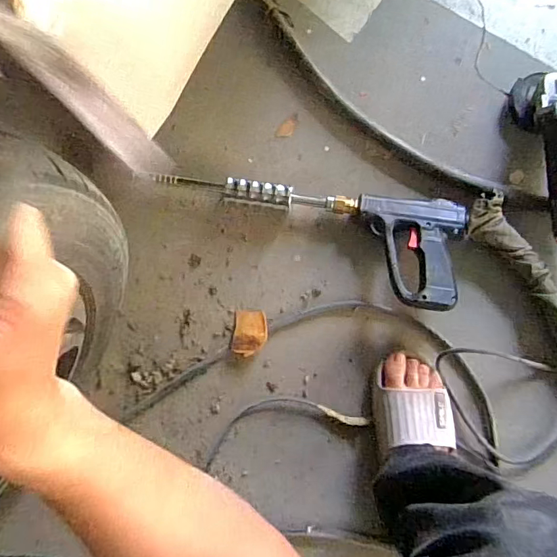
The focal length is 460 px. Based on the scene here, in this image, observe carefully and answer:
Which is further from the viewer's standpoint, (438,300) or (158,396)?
(158,396)

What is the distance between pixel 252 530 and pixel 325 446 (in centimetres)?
33.7

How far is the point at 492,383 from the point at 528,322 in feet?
0.337

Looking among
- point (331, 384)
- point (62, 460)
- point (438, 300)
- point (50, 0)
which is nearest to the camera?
point (50, 0)

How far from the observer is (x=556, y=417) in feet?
2.022

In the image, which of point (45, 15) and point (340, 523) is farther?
point (340, 523)

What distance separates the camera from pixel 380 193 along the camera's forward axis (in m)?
0.677

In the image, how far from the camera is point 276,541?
347 millimetres

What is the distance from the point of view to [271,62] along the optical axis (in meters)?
0.696

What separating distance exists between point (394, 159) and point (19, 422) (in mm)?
566

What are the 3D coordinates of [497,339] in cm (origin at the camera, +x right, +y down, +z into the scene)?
(31.7, 8.8, 64.7)

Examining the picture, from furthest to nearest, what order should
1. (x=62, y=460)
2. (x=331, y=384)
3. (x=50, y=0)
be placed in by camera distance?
(x=331, y=384) > (x=62, y=460) > (x=50, y=0)

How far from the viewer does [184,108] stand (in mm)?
709

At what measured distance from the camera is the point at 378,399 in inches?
25.30

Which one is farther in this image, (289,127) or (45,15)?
(289,127)

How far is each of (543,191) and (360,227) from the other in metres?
0.270

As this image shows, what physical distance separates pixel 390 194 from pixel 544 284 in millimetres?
253

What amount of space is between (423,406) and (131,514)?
423 millimetres

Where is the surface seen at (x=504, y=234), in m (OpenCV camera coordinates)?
(0.327, -0.063, 0.627)

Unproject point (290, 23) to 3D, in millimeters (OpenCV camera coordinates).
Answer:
(18, -399, 679)

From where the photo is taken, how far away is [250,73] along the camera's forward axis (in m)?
0.704

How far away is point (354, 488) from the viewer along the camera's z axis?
2.153 ft

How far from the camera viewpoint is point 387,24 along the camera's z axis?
684mm
